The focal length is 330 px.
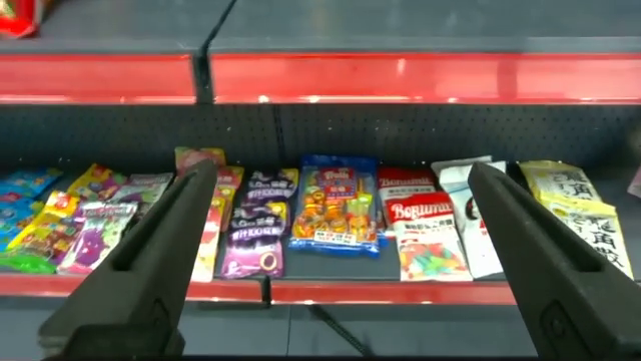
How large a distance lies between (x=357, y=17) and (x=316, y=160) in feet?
1.399

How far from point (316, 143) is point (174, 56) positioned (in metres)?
0.453

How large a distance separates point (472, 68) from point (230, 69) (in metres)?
0.201

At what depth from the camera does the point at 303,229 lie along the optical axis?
60.6 cm

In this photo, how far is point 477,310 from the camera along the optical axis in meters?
0.931

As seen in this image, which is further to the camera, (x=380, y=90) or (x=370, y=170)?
(x=370, y=170)

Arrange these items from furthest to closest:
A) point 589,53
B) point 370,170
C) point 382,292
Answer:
point 370,170 → point 382,292 → point 589,53

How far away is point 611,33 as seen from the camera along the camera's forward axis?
0.890ft

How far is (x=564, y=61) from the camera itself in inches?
10.40

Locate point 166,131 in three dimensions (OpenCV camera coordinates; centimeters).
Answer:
(-33.1, -12.1, 70.6)

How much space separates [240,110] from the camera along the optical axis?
0.665 m

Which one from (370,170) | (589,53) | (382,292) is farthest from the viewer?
(370,170)

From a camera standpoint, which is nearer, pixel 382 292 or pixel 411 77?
pixel 411 77

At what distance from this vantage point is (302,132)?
0.695 meters

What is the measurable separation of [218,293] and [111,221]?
0.268 metres

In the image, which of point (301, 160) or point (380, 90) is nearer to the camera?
point (380, 90)

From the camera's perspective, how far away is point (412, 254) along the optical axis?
58.3cm

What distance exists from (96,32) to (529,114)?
0.723 m

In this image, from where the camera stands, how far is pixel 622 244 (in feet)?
1.935

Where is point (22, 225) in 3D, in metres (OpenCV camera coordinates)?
(-0.643, 0.079, 0.705)

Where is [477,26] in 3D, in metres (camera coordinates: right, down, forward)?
(0.141, -0.144, 0.291)

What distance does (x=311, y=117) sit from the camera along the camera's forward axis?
669 mm

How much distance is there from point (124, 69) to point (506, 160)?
29.85 inches
